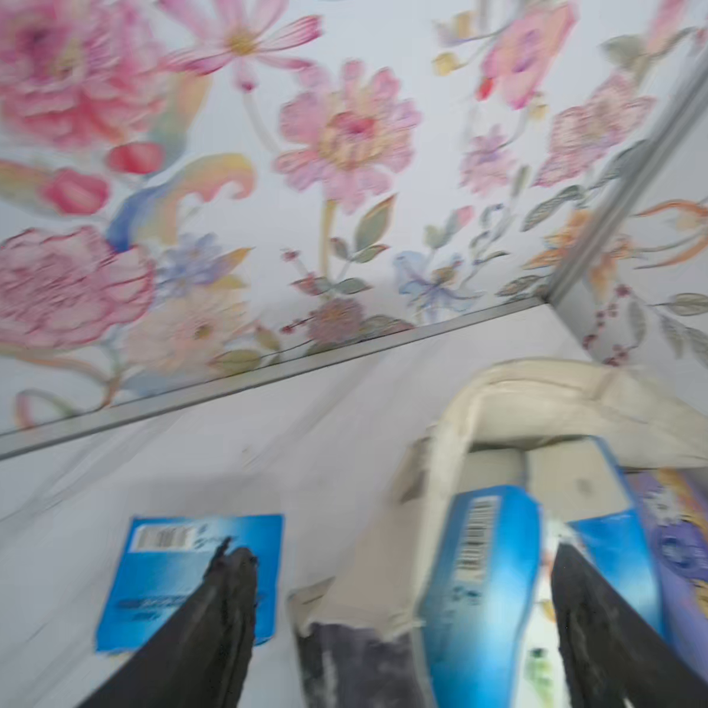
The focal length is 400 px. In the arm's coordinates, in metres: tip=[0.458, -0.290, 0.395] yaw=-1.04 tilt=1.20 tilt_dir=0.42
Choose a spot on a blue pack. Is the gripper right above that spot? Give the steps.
Blue pack: at (483, 582)
Going straight down, the gripper lands at: (297, 677)
Gap right in the image ≈ 0.072 m
Gap up in the image ≈ 0.025 m
Image right, in the arm's axes = (cos(yaw), sin(yaw)) = (cos(-1.04), sin(-1.04)) = (0.506, -0.862)
Image up, in the arm's axes = (-sin(yaw), cos(yaw)) = (0.862, 0.506)
Move = gap right · image right + gap up · image up = 0.072 · (0.506, -0.862) + 0.025 · (0.862, 0.506) = (0.058, -0.049) m
Target = tip + move = (0.458, -0.290) + (0.058, -0.049) = (0.516, -0.339) m
Distance to move = √(0.058² + (-0.049)²) = 0.076 m
Lined up (within 0.02 m)? 0.076 ≥ 0.02, so no
